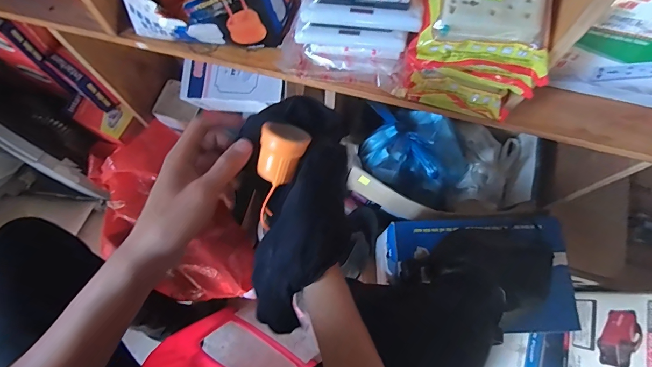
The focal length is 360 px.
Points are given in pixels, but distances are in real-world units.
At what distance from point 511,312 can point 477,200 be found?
0.279 m

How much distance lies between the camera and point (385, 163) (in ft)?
2.447

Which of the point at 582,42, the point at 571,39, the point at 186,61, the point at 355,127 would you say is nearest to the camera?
the point at 571,39

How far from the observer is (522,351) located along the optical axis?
0.808 m

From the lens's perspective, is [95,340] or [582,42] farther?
[582,42]

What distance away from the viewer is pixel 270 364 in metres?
1.034

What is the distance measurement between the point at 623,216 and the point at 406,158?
1.517 feet

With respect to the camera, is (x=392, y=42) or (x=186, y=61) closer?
(x=392, y=42)

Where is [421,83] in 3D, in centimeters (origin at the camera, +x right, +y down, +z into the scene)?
(12.7, -13.3, 47.3)

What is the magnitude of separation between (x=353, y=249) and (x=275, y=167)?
55.0 cm

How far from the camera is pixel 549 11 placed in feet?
1.281

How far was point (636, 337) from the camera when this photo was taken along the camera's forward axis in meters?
0.580

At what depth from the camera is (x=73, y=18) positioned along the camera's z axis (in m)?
0.602

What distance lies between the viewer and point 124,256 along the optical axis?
0.306 metres

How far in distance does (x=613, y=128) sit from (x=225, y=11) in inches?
22.63

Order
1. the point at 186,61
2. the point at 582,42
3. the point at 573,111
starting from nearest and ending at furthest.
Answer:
the point at 582,42, the point at 573,111, the point at 186,61

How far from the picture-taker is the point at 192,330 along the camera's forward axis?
734 mm

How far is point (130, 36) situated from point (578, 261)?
96.3 centimetres

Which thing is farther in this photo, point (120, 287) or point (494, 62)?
point (494, 62)

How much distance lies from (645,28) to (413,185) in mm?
438

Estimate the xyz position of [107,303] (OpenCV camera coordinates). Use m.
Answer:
(-0.189, 0.104, 0.307)

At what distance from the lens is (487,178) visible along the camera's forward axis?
753 millimetres

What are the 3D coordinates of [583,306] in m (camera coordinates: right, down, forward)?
(0.522, 0.250, 0.722)
